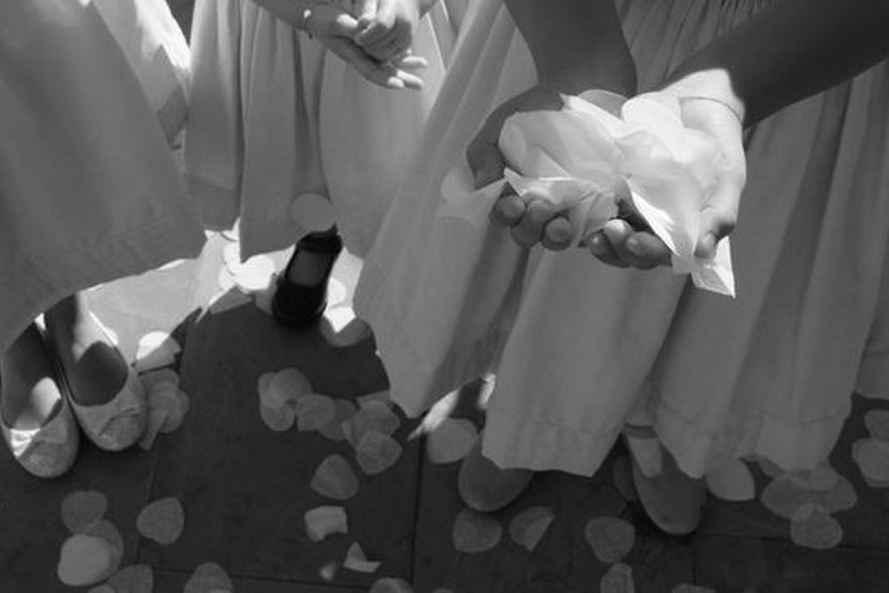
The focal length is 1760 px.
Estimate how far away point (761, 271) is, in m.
1.478
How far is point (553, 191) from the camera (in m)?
1.229
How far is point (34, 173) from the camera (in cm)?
168.0
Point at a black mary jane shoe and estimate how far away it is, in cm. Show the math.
Position in the image: (305, 296)
Endpoints: (288, 326), (328, 233)
Size in the image = √((328 - 288)² + (326 - 233)²) = 101 px
Real size ≈ 11.9 cm
Distance from the camera = focal length × real size / size in the image = 1760 × 11.9 / 101 = 207.4 cm
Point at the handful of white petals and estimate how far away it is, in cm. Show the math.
Position in the image: (609, 174)
Endpoints: (453, 171), (707, 195)
Size in the image = √((707 - 453)² + (195 - 171)²) = 255 px
Real size ≈ 17.8 cm
Distance from the camera = focal length × real size / size in the image = 1760 × 17.8 / 255 = 122.9 cm
